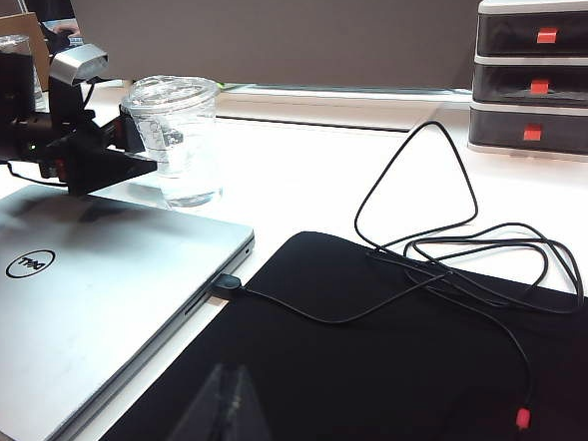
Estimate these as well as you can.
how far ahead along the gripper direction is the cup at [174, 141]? 34.5 cm
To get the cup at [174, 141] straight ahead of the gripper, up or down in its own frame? down
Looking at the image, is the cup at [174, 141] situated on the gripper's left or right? left
